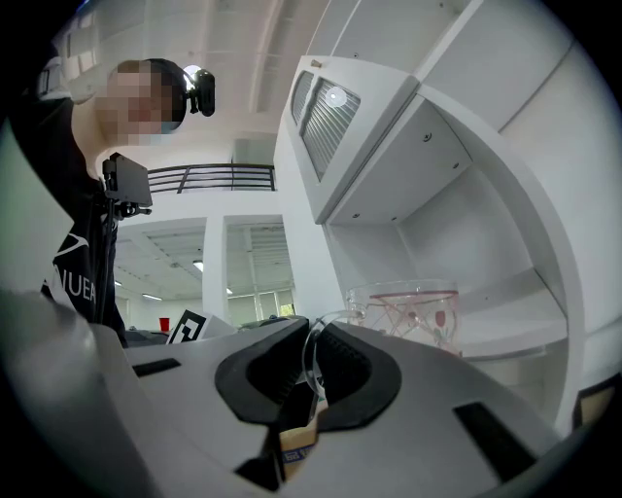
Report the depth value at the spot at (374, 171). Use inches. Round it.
Estimated at 8 inches.
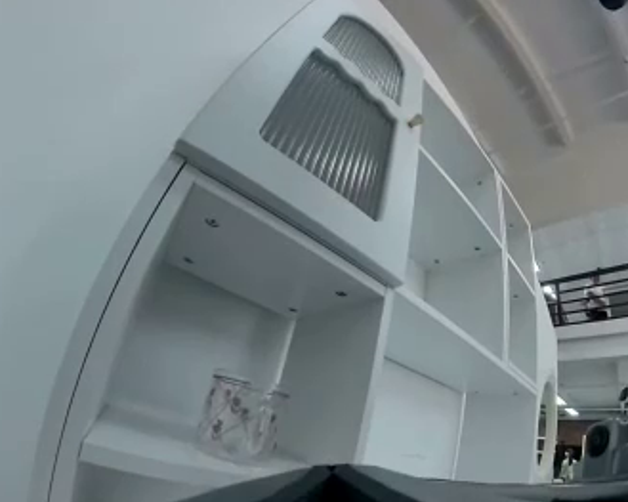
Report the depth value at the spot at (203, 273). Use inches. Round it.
Estimated at 18 inches.
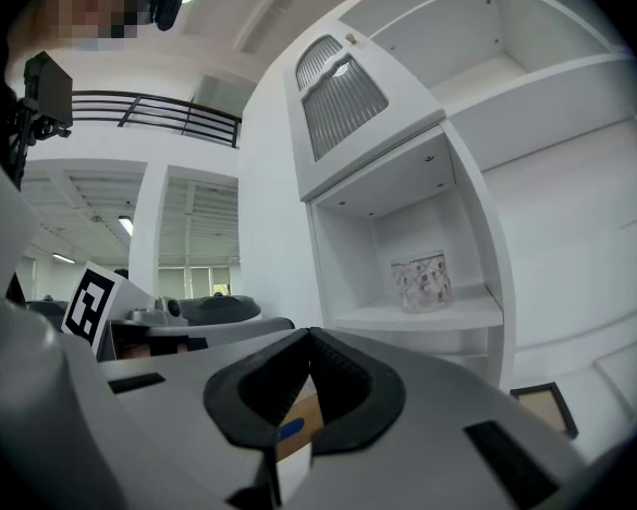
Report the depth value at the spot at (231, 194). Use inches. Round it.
Estimated at 84 inches.
